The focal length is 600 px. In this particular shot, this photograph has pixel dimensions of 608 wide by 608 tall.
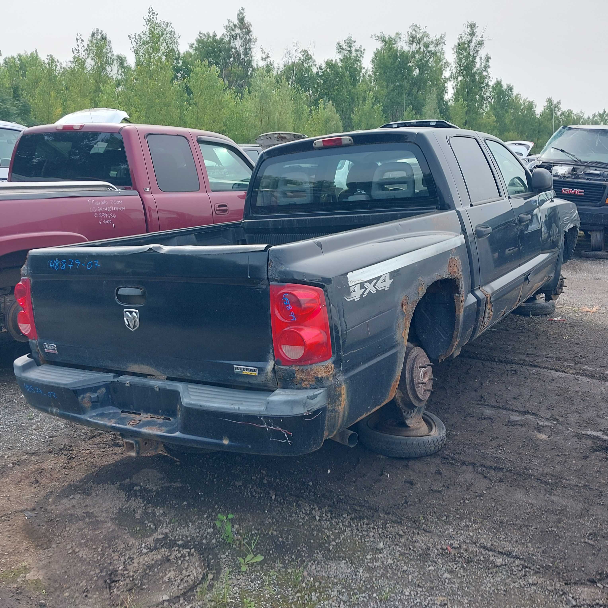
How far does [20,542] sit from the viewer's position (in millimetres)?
2900

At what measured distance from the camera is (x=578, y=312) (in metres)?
7.00

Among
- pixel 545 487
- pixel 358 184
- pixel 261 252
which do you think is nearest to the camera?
pixel 261 252

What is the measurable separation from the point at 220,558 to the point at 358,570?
24.6 inches

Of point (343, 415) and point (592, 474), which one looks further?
point (592, 474)

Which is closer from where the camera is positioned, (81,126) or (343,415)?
(343,415)

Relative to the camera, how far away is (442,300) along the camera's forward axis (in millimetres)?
3852

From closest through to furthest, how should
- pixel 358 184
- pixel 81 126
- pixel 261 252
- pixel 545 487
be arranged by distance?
1. pixel 261 252
2. pixel 545 487
3. pixel 358 184
4. pixel 81 126

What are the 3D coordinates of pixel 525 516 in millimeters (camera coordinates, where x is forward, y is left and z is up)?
(2988, -1101, -1054)

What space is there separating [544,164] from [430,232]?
938cm

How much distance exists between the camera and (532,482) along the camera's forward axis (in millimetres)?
3301

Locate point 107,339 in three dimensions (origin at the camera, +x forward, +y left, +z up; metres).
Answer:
(3.10, 1.01, -0.18)

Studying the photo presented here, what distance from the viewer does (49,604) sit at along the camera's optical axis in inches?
97.7

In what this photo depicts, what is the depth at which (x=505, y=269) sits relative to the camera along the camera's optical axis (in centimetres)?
461

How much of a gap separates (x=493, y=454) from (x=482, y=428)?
0.36 metres

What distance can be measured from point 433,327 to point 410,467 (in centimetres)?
91

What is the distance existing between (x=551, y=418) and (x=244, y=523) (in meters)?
2.31

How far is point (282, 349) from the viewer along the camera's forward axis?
2.62 m

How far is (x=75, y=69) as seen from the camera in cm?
2991

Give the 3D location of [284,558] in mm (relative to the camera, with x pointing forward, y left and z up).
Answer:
(2742, 91, -1157)

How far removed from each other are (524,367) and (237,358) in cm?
327

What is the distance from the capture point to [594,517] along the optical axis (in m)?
2.96

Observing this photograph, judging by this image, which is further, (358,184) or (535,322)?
(535,322)
